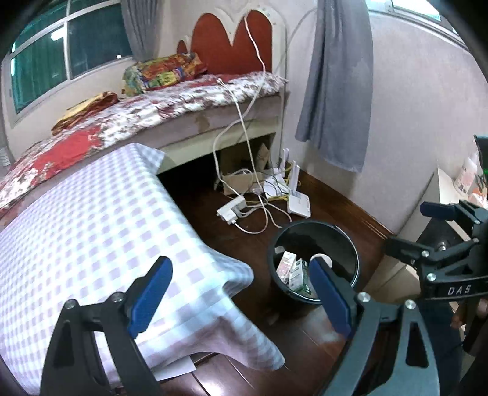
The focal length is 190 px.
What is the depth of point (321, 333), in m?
0.456
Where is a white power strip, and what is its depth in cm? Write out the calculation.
Position in the image: (231, 209)
Opposite edges: (221, 218), (246, 202)
Apparent span = sqrt((246 - 221)**2 + (218 - 202)**2) = 30 px
Physical span ~ 13.4 cm
Distance from the camera = focal length * physical span / apparent span = 190 * 13.4 / 30 = 84.9 cm
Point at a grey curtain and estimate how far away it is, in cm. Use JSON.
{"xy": [338, 79], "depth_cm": 41.4}
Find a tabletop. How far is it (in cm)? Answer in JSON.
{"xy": [91, 219], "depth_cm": 24.8}
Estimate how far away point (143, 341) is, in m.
0.126
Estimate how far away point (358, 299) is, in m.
0.066
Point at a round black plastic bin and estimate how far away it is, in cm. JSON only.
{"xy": [341, 249], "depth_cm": 46.3}
